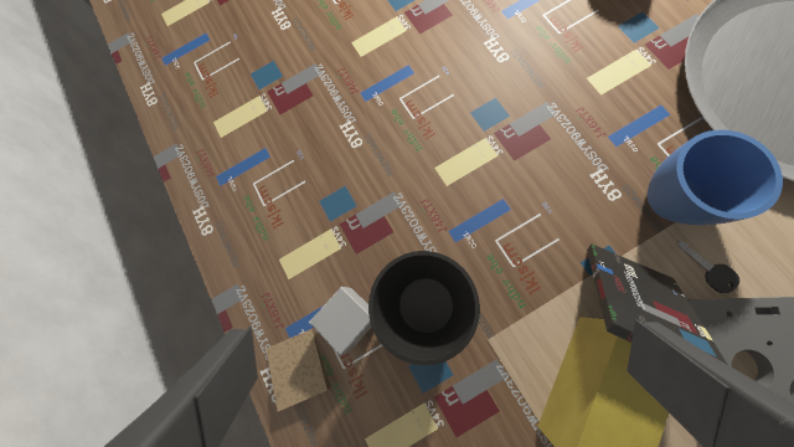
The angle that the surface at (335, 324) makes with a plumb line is 90°.
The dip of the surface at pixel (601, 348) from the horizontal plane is 90°.
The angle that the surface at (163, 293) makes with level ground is 90°.
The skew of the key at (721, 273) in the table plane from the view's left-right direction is 49°.
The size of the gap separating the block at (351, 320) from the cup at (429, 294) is 1.1cm.
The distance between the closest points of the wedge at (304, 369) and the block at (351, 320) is 1.3cm.
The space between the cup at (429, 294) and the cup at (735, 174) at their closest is 16.9cm.
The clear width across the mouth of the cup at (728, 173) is 6.0cm.
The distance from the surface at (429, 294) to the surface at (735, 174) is 26.2cm.
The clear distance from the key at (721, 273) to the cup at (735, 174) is 1.5cm.
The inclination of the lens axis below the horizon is 75°.
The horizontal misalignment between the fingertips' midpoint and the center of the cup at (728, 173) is 23.5cm.
